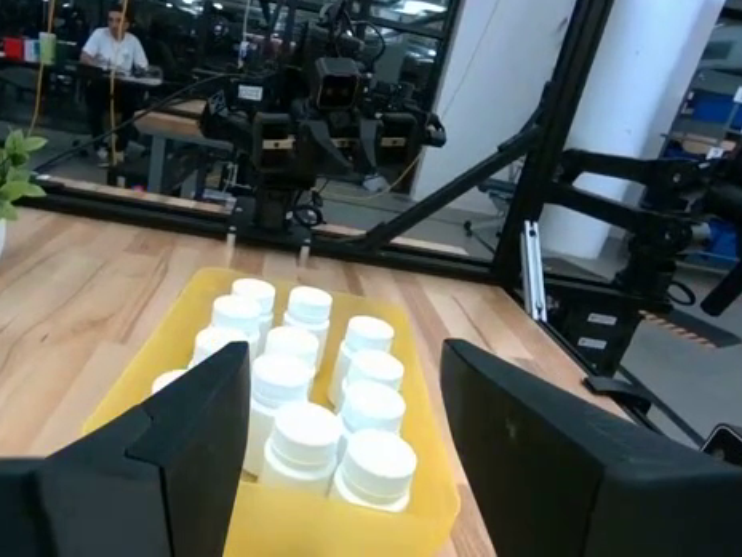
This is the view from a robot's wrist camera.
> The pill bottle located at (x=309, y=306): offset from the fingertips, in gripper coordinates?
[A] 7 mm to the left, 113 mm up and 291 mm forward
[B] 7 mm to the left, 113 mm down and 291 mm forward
B
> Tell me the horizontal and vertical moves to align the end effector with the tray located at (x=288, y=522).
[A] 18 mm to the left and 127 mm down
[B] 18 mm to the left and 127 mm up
A
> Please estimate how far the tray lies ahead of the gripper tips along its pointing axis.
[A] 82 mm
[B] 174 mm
A
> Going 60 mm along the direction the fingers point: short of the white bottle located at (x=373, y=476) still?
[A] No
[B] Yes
B
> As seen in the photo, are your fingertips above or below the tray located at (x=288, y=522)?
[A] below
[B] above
B
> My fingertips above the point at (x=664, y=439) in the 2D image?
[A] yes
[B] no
A
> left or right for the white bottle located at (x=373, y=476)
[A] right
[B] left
A
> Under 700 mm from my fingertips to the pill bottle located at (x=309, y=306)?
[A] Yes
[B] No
A
